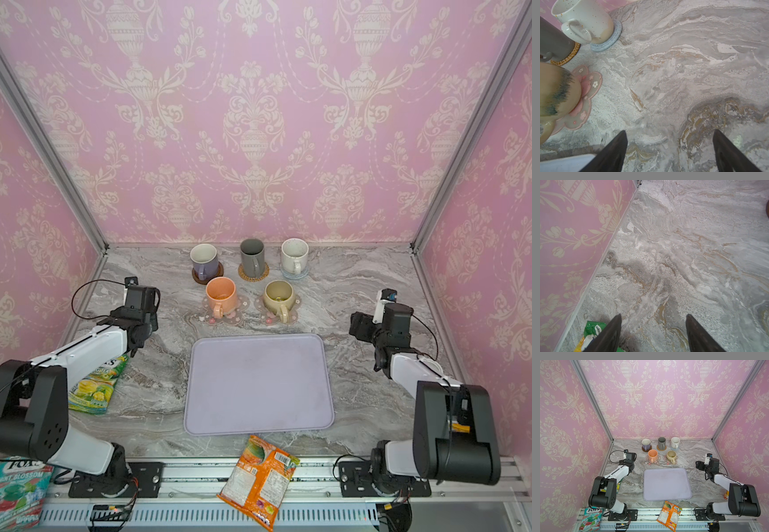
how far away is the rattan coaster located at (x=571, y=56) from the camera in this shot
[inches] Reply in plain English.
The rattan coaster located at (x=571, y=56) lies at roughly 12.4 inches from the camera.
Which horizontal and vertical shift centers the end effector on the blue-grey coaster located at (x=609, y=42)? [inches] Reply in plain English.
In its own frame, the gripper should go toward the blue-grey coaster located at (x=609, y=42) by 6.1 inches to the left and 1.1 inches up.
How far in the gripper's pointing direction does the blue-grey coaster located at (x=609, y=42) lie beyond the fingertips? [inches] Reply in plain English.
The gripper's remaining advance to be level with the blue-grey coaster located at (x=609, y=42) is 9.2 inches.
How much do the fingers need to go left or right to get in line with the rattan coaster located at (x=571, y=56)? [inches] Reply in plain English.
Seen from the wrist camera, the rattan coaster located at (x=571, y=56) is offset from the fingertips by 11.1 inches to the left.
